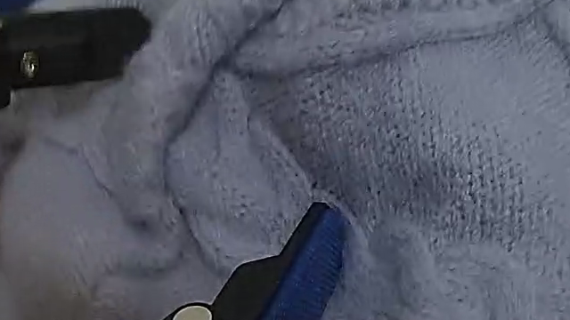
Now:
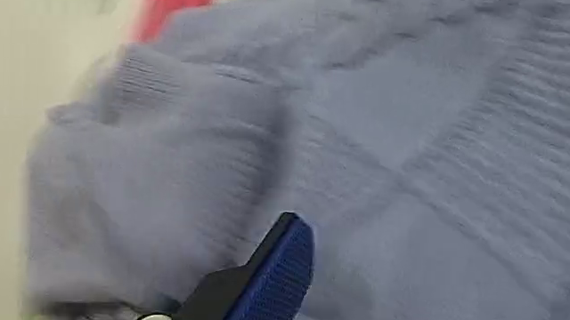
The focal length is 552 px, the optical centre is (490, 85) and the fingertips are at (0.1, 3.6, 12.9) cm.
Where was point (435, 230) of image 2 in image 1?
[569, 109]
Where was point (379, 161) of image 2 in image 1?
out of view
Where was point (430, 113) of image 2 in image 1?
out of view
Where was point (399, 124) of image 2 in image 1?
out of view
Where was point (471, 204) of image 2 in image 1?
out of view
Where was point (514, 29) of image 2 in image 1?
out of view
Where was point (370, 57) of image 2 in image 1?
out of view
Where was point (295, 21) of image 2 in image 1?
out of view
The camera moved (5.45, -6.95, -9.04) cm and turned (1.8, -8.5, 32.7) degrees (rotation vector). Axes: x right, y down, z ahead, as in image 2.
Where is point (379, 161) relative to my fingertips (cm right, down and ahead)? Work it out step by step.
Same point in image 1: out of view, so can't triangulate
Depth ≈ 24.4 cm
Right of the camera = (x − centre x) × depth / focal length = (379 − 490) × 24.4 / 552 = -4.9 cm
Down from the camera = (y − centre y) × depth / focal length = (161 − 85) × 24.4 / 552 = 3.4 cm
From the fingertips = (right, down, depth) − fingertips = (-4.9, 3.4, 24.4) − (0.1, 3.6, 12.9) = (-5.0, -0.2, 11.5) cm
Would closing now pinch that exact spot? no
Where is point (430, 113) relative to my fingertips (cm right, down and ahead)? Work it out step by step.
Same point in image 1: out of view, so can't triangulate
Depth ≈ 24.4 cm
Right of the camera = (x − centre x) × depth / focal length = (430 − 490) × 24.4 / 552 = -2.7 cm
Down from the camera = (y − centre y) × depth / focal length = (113 − 85) × 24.4 / 552 = 1.2 cm
From the fingertips = (right, down, depth) − fingertips = (-2.7, 1.2, 24.4) − (0.1, 3.6, 12.9) = (-2.8, -2.4, 11.5) cm
Would closing now pinch that exact spot? no
